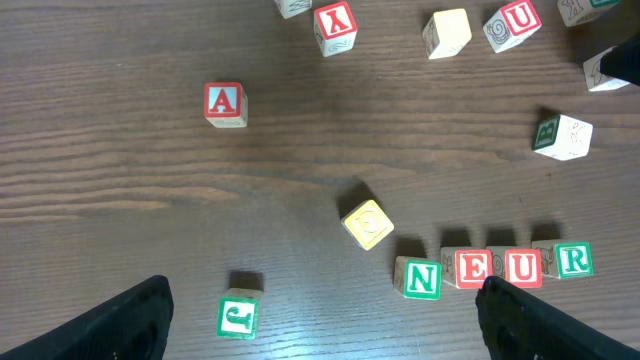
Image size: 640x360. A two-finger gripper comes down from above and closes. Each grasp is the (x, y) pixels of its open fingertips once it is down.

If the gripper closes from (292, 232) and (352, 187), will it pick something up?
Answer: No

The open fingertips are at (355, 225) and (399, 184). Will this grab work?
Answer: No

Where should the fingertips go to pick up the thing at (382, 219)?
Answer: [[340, 243], [386, 204]]

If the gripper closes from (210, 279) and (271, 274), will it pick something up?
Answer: No

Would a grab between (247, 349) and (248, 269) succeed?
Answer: Yes

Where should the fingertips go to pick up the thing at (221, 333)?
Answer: [[212, 305], [274, 312]]

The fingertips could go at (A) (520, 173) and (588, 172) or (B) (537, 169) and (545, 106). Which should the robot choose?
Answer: B

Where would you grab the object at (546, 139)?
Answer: [[530, 118], [575, 162]]

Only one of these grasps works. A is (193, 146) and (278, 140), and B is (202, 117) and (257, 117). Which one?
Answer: B

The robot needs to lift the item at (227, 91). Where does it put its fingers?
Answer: [[200, 110], [260, 109]]

